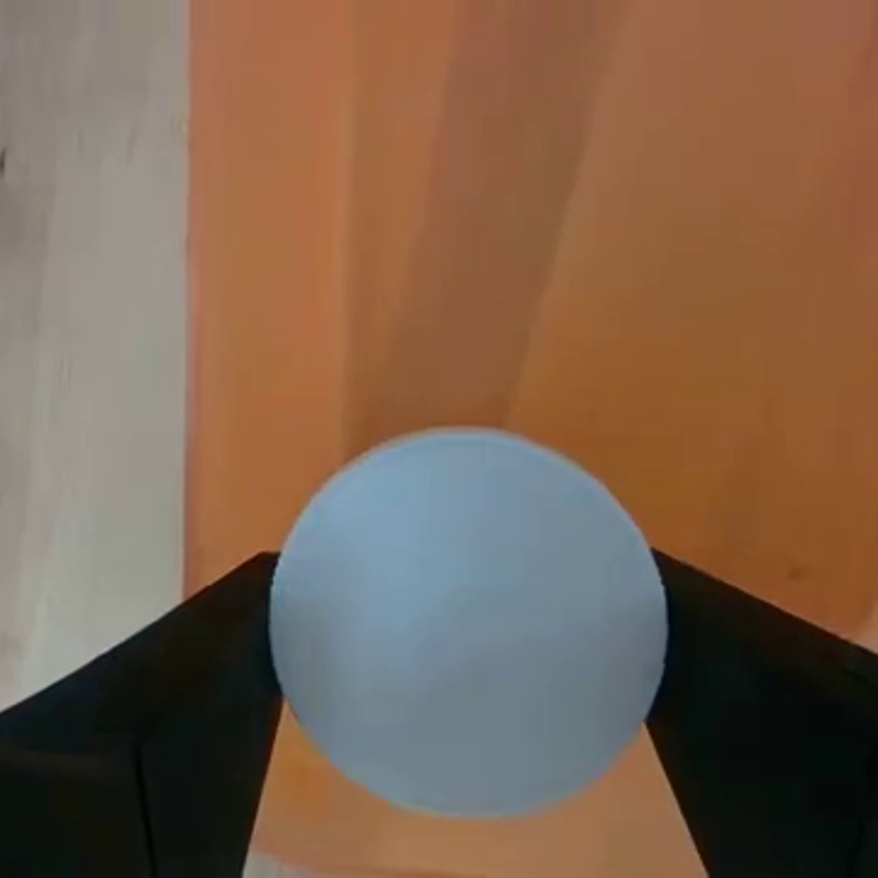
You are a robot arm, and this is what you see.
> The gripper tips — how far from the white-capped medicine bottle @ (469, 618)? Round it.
approx 0.02 m
